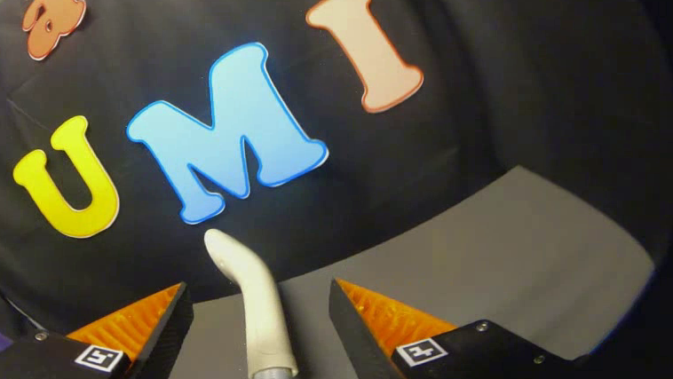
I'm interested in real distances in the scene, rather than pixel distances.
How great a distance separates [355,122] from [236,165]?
260mm

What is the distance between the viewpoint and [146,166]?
0.504 m

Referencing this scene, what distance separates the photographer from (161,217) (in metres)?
0.545

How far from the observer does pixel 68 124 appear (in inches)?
16.71

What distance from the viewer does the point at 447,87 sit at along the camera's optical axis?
60.2 cm

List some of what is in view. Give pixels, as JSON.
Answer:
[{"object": "white steamer nozzle", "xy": [255, 302]}]

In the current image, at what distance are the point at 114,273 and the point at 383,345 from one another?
0.755m

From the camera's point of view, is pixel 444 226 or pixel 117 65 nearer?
pixel 444 226

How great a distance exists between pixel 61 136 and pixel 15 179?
24.1 cm

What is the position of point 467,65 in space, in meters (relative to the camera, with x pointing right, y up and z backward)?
(0.313, 0.295, -0.549)

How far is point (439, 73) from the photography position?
0.586 metres

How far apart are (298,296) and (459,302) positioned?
16.4 centimetres

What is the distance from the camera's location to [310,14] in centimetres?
48.1

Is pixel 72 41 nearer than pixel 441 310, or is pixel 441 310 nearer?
pixel 441 310

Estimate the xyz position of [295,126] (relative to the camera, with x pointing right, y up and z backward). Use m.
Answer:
(-0.078, 0.140, -0.550)

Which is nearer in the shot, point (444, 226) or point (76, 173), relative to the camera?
point (444, 226)

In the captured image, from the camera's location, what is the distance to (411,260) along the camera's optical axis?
0.939ft

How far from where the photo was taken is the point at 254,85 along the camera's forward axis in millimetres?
505
